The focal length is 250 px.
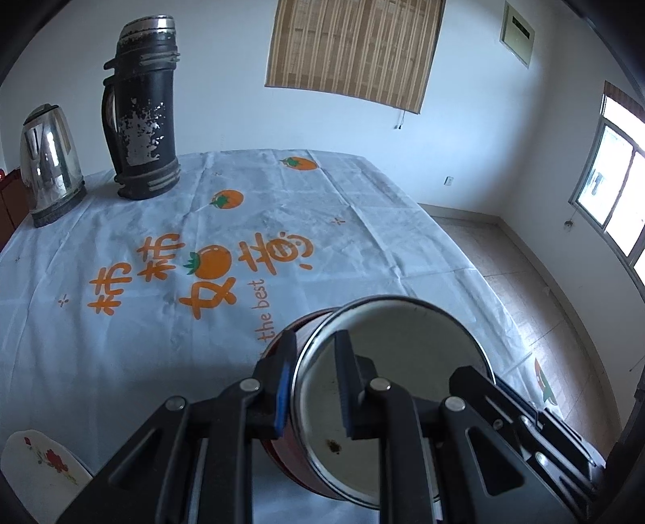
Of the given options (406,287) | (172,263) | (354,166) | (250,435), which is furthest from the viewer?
(354,166)

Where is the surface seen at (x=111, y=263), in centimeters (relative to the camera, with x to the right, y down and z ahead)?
(-25.7, -1.5, 23.3)

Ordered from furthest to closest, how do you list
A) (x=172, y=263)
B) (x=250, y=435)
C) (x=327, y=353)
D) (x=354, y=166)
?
(x=354, y=166) > (x=172, y=263) > (x=327, y=353) > (x=250, y=435)

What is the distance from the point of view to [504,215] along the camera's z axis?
2504 millimetres

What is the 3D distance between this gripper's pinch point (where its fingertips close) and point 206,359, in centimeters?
11.3

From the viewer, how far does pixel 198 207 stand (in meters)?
0.340

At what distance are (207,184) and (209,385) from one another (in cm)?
35.5

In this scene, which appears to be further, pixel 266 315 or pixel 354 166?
pixel 354 166

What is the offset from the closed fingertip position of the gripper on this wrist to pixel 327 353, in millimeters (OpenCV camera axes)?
(6, 4, -13)

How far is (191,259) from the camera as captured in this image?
263 mm

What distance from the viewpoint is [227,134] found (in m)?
1.381

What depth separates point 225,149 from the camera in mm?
1454

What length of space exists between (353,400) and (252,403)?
0.110 feet

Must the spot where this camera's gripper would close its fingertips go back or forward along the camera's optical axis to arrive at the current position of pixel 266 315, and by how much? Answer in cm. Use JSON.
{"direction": "forward", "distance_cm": 9.7}

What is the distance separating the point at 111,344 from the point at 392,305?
0.243m

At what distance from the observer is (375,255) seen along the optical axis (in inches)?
12.59

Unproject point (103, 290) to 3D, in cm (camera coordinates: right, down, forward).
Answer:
(-24.2, 1.6, 20.4)

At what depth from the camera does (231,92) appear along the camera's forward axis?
46.51 inches

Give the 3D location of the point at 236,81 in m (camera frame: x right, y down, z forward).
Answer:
(-0.498, -1.225, 1.135)

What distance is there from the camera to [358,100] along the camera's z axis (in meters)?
1.405

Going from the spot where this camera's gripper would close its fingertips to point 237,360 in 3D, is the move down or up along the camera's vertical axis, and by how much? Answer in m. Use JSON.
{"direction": "down", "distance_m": 0.037}

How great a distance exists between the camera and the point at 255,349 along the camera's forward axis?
0.664 feet

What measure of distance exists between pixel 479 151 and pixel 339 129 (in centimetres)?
153.1

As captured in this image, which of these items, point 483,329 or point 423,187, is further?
point 423,187

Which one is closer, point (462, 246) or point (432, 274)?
point (432, 274)

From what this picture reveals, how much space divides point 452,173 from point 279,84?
1777 mm

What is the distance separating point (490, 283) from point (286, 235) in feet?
6.788
